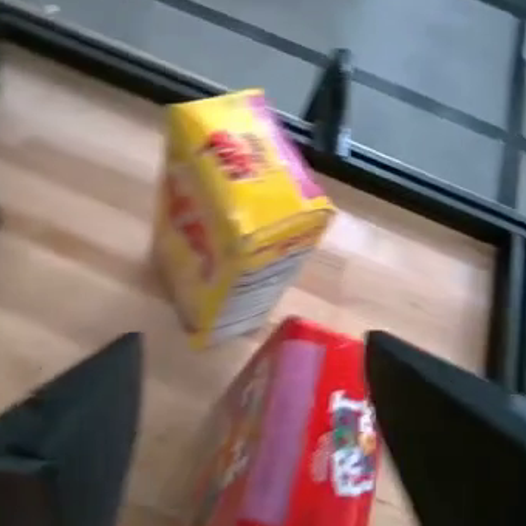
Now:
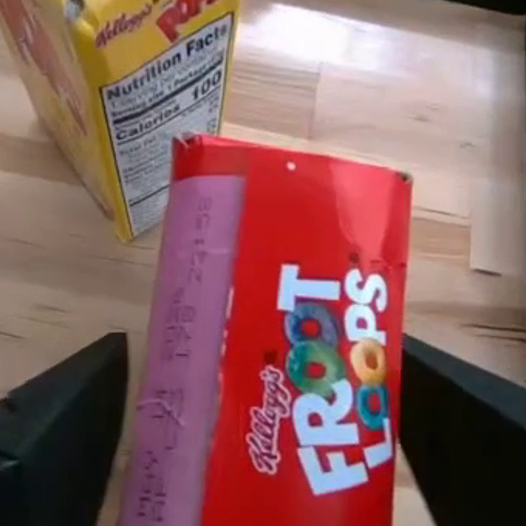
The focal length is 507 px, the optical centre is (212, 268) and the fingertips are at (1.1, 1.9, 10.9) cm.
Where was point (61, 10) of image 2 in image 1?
[236, 236]
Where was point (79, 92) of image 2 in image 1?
[222, 267]
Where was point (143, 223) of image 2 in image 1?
[215, 340]
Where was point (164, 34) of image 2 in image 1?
[281, 252]
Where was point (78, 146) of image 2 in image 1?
[191, 285]
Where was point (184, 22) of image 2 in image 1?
[291, 247]
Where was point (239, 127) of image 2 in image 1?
[292, 289]
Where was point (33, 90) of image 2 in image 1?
[163, 238]
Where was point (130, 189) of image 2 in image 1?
[219, 321]
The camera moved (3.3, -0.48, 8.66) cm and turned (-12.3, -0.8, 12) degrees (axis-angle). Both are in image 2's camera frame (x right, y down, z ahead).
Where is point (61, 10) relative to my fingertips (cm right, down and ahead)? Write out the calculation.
Same point in image 1: (236, 236)
Lens distortion: small
Without the rotation = (236, 236) rotated by (12.3, 0.8, -12) degrees = (225, 119)
Shift in x = 225 - 61 = 164 px
Pixels from centre = 225 - 212 = 13 px
Depth = (focal length * move right - pixels from centre * move ahead) / shift = (507 * 3.3 - 13 * 8.66) / 164 = (1673.1 - 112.58) / 164 = 1560.52 / 164 = 9.5 cm
Right of the camera = (x - centre x) * depth / focal length = (61 - 212) * 9.5 / 507 = -2.8 cm
Down from the camera = (y - centre y) * depth / focal length = (10 - 268) * 9.5 / 507 = -4.8 cm
From the fingertips = (right, down, depth) - fingertips = (-2.8, -4.8, 9.5) - (1.1, 1.9, 10.9) = (-3.9, -6.7, -1.4) cm
Would closing now pinch that exact spot? no
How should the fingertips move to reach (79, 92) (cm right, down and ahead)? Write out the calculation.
Same point in image 1: (222, 267)
Lens distortion: small
Without the rotation = (222, 267) rotated by (12.3, 0.8, -12) degrees = (217, 154)
Shift in x = 217 - 79 = 138 px
Pixels from centre = 217 - 212 = 5 px
Depth = (focal length * move right - pixels from centre * move ahead) / shift = (507 * 3.3 - 5 * 8.66) / 138 = (1673.1 - 43.3) / 138 = 1629.8 / 138 = 11.8 cm
Right of the camera = (x - centre x) * depth / focal length = (79 - 212) * 11.8 / 507 = -3.1 cm
Down from the camera = (y - centre y) * depth / focal length = (92 - 268) * 11.8 / 507 = -4.1 cm
From the fingertips = (right, down, depth) - fingertips = (-3.1, -4.1, 11.8) - (1.1, 1.9, 10.9) = (-4.2, -6.0, 0.9) cm
Would closing now pinch that exact spot? no
